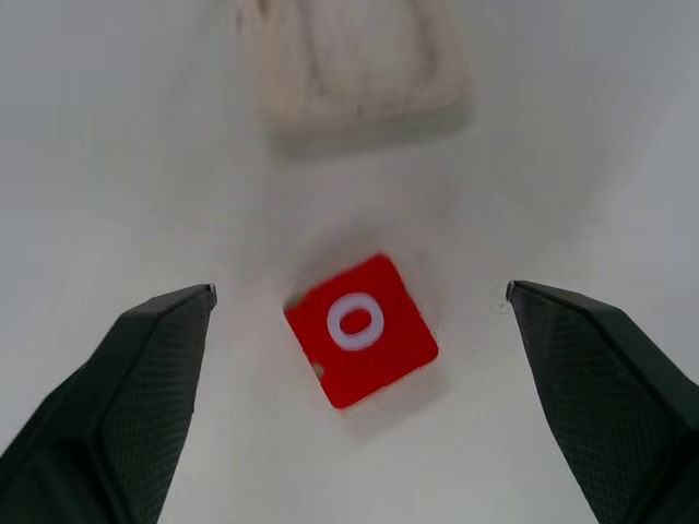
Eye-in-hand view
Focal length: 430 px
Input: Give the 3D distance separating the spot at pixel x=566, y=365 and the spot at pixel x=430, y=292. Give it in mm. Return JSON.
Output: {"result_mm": 51}
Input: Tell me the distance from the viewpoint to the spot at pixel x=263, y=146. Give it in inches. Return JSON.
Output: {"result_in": 5.1}
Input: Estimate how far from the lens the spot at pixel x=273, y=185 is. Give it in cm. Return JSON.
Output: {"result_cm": 12.9}
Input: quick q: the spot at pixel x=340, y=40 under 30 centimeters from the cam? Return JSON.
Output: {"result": true}
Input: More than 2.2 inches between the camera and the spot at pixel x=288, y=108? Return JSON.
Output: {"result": true}
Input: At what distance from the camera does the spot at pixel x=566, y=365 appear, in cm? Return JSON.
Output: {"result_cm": 7.9}
